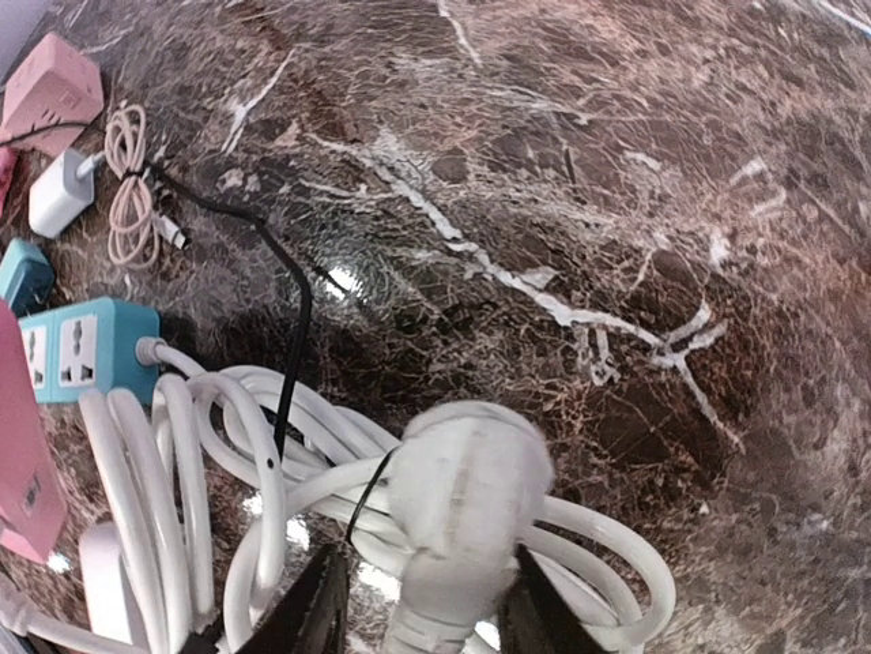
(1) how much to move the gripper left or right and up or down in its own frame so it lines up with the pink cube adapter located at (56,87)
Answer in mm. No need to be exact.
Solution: 248 mm to the left, then 139 mm up.
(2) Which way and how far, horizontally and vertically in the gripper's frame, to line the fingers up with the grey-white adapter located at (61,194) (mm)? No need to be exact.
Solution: 221 mm to the left, then 67 mm up.
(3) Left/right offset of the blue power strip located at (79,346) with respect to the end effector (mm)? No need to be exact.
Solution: 168 mm to the left.
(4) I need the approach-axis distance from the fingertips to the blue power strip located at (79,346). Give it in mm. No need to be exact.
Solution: 100 mm.
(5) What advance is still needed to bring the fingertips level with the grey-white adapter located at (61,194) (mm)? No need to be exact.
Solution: 168 mm.
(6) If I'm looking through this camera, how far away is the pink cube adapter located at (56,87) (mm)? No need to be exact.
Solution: 217 mm.
